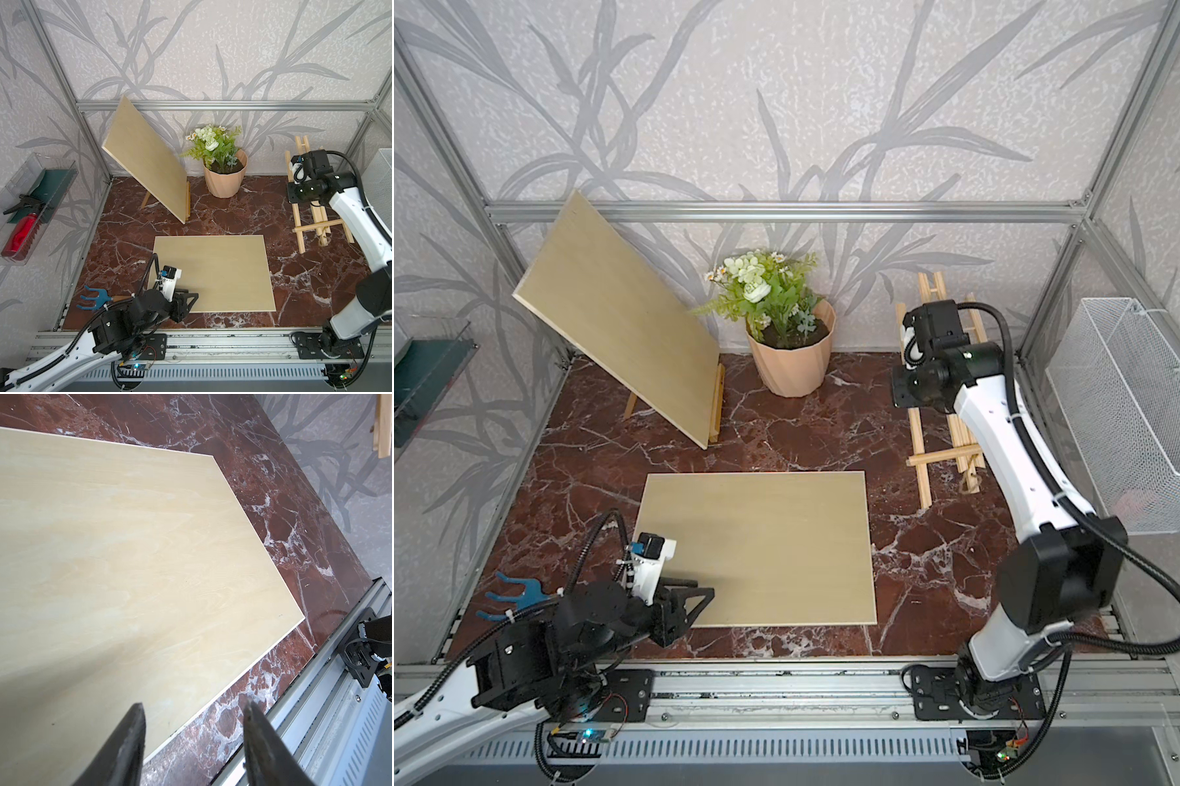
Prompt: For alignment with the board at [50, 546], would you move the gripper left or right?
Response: left

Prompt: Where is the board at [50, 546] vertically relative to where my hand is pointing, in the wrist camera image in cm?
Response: up by 3

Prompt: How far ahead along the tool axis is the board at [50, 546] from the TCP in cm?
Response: 12

